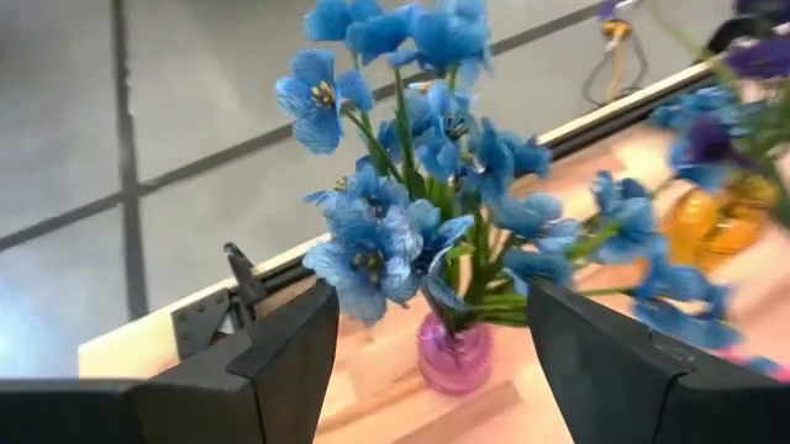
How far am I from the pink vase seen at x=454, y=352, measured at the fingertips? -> about 8 inches
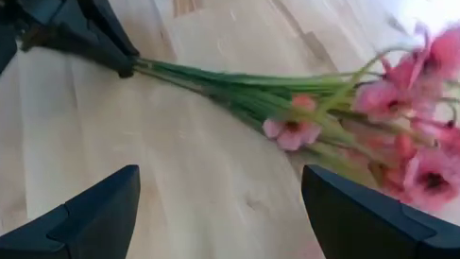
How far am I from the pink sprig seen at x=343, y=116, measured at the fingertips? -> about 5 inches
